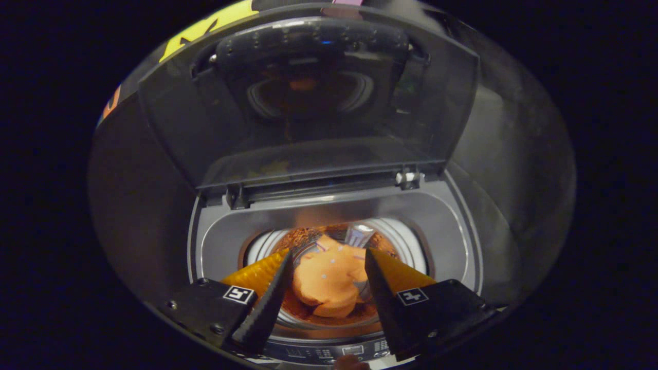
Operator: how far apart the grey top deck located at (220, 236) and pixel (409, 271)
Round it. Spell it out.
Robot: twenty-three centimetres
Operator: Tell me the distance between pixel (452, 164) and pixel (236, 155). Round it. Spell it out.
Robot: sixty-one centimetres
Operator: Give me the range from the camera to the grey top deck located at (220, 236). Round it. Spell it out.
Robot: eighteen centimetres
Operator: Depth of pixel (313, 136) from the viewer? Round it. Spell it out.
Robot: eighteen centimetres
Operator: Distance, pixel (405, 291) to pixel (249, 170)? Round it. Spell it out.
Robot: twenty-two centimetres
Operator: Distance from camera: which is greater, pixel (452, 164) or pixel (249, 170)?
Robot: pixel (452, 164)
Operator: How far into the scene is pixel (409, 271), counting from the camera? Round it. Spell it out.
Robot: ten centimetres
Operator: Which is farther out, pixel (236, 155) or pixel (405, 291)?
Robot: pixel (236, 155)
